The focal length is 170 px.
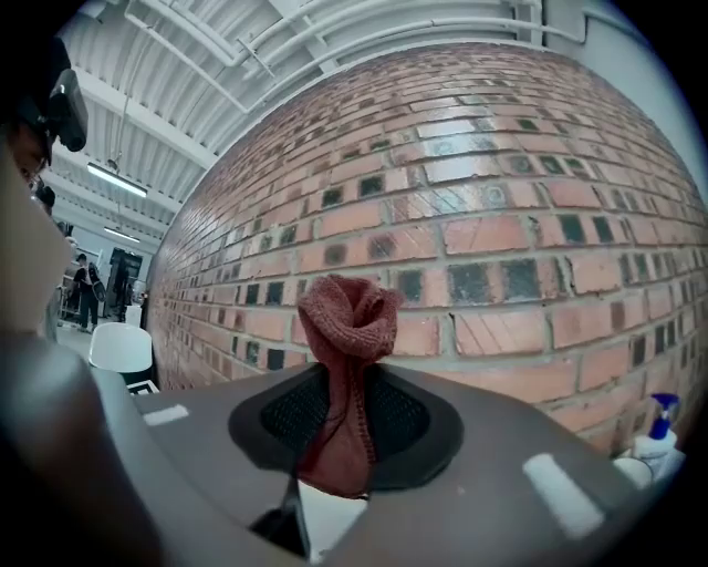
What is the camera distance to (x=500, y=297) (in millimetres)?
157

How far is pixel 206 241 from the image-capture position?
1.927ft

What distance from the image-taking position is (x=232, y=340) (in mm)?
338

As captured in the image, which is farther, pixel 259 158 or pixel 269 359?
pixel 259 158

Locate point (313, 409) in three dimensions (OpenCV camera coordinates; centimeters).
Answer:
(-2.2, 7.2, 7.9)

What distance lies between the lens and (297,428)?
64 millimetres

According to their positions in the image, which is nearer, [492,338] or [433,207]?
[492,338]

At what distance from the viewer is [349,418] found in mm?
90

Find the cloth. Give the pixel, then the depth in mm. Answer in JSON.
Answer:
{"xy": [347, 331], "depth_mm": 80}

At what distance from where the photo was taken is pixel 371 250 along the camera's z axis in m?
0.241

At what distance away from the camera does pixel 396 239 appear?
22.8 cm

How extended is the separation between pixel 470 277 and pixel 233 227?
2.066ft

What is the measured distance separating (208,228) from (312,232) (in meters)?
0.695

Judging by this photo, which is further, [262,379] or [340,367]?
[340,367]

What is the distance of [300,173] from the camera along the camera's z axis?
376 mm

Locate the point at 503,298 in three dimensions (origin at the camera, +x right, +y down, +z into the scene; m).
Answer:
(0.176, 0.021, 0.155)

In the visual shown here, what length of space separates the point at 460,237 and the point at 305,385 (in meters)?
0.229

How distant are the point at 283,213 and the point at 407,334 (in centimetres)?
35.8
